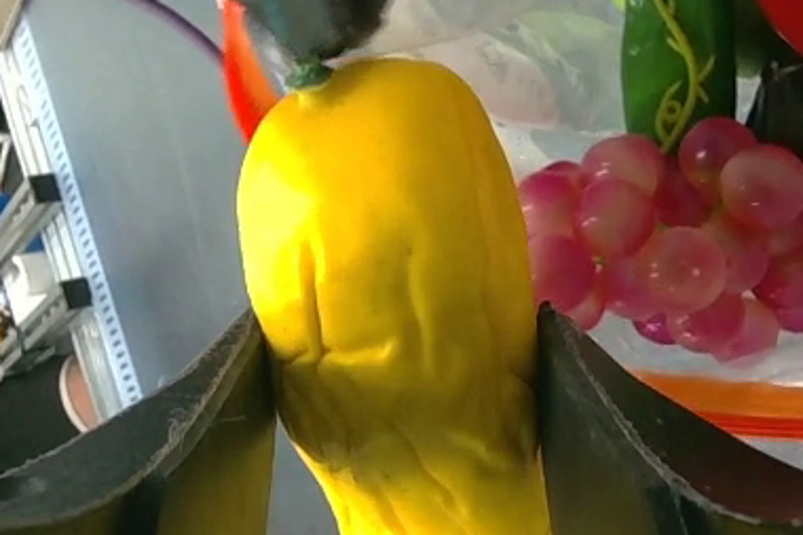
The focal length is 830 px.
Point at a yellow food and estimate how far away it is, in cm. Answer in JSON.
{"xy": [381, 229], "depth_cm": 11.2}
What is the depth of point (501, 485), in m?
0.13
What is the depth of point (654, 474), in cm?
7.6
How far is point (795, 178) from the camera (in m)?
0.18
